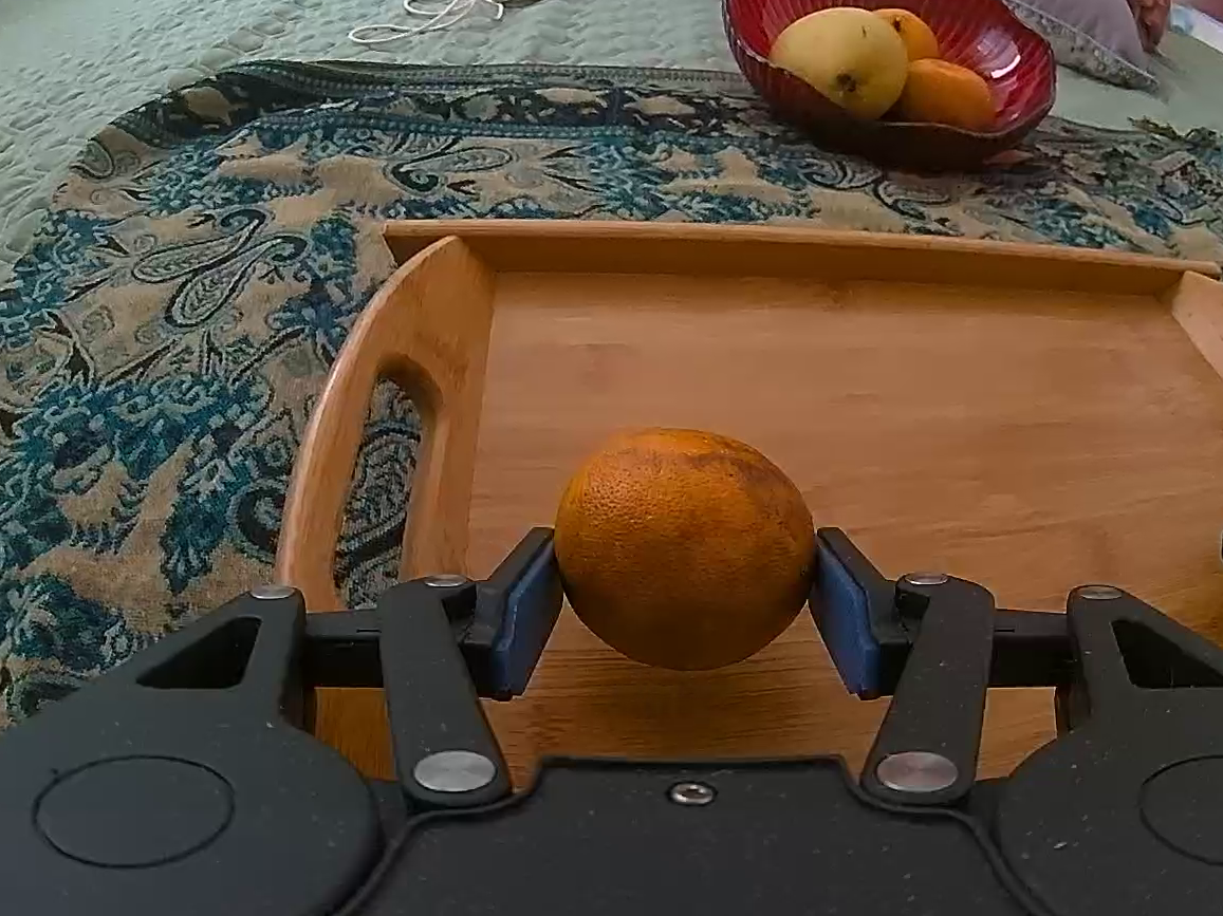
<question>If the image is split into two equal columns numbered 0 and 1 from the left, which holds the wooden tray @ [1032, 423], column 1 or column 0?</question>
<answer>column 1</answer>
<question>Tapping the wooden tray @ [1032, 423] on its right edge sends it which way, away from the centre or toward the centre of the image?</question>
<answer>toward the centre</answer>
